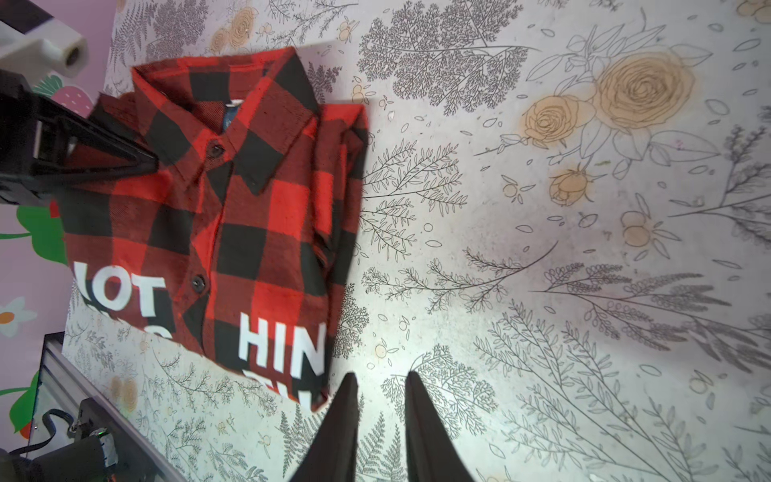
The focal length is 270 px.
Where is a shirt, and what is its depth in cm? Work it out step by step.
Position in the image: (210, 250)
Edges: (170, 338), (299, 60)
Size in the image = sqrt((299 - 170)^2 + (338 - 60)^2) = 306 px
True size ≈ 24.5 cm
Depth = focal length * true size / size in the image = 270 * 24.5 / 306 = 21.6 cm
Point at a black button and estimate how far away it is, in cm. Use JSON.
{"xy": [199, 283], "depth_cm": 21.6}
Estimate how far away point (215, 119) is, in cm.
24.4
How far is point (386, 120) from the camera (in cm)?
21.0
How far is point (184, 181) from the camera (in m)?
0.227
